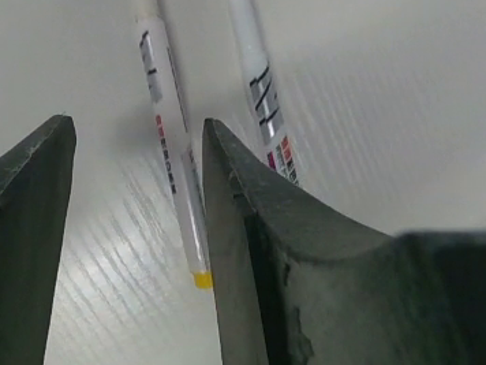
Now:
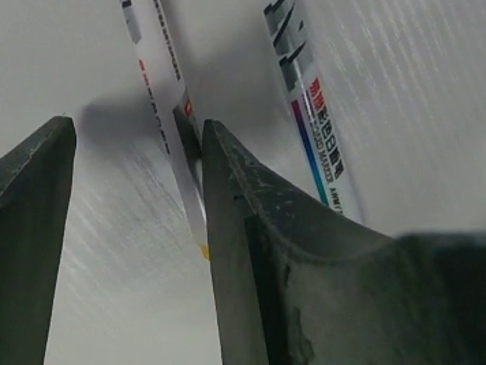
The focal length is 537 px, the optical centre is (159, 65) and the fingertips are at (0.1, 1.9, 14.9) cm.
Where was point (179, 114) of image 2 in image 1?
[185, 161]
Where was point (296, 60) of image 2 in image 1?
[271, 122]
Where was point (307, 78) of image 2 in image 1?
[279, 135]
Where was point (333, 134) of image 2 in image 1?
[297, 180]
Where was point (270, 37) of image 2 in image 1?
[253, 103]
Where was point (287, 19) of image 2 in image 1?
[266, 91]
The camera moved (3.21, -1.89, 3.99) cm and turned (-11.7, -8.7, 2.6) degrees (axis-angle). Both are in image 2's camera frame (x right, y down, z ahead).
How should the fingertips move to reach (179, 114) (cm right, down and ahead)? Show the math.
In image 1: (185, 161)
Lens distortion: small
Without the rotation = (185, 161) rotated by (11.7, 8.7, -2.6) degrees = (269, 48)
Disparity in x = 269 - 179 = 90 px
Pixels from centre = 269 - 159 = 110 px
Depth = (focal length * move right - pixels from centre * move ahead) / disparity = (537 * 3.21 - 110 * 3.99) / 90 = (1723.77 - 438.9) / 90 = 1284.87 / 90 = 14.3 cm
Right of the camera = (x - centre x) * depth / focal length = (179 - 159) * 14.3 / 537 = 0.5 cm
Down from the camera = (y - centre y) * depth / focal length = (114 - 65) * 14.3 / 537 = 1.3 cm
Offset = (right, down, depth) - fingertips = (0.5, 1.3, 14.3) - (0.1, 1.9, 14.9) = (0.4, -0.6, -0.6) cm
Between the fingers? yes
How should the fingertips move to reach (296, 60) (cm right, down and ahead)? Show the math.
In image 1: (271, 122)
Lens distortion: small
Without the rotation = (271, 122) rotated by (11.7, 8.7, -2.6) degrees = (360, 5)
Disparity in x = 360 - 296 = 64 px
Pixels from centre = 360 - 159 = 201 px
Depth = (focal length * move right - pixels from centre * move ahead) / disparity = (537 * 3.21 - 201 * 3.99) / 64 = (1723.77 - 801.99) / 64 = 921.78 / 64 = 14.4 cm
Right of the camera = (x - centre x) * depth / focal length = (296 - 159) * 14.4 / 537 = 3.7 cm
Down from the camera = (y - centre y) * depth / focal length = (60 - 65) * 14.4 / 537 = -0.1 cm
Offset = (right, down, depth) - fingertips = (3.7, -0.1, 14.4) - (0.1, 1.9, 14.9) = (3.6, -2.0, -0.5) cm
Between the fingers? maybe
